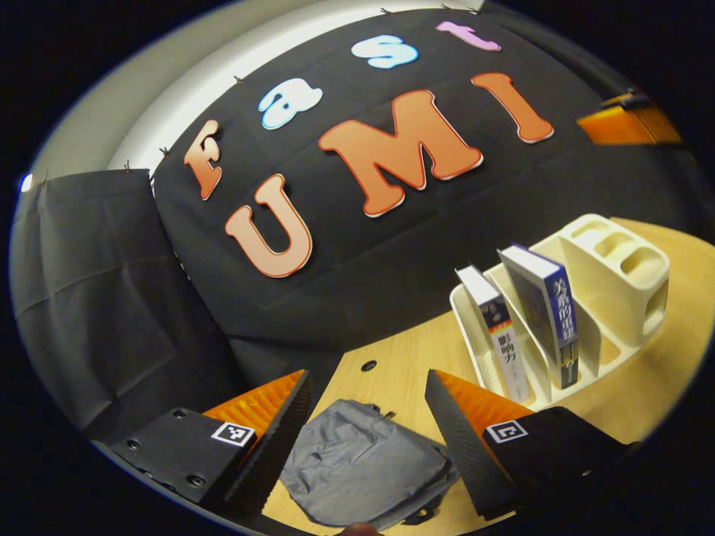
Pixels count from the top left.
Find how much deeper the spot at (301,129) is than the blue book @ (548,313) in this image.
=> ~38.3 cm
The blue book @ (548,313) to the spot at (425,414), how far?
=> ~32.5 cm
What's the camera depth reading for the white-spined book @ (500,335)?
=> ~23.9 cm
What is the distance between the camera and the spot at (425,414)?
=> ~37.4 cm
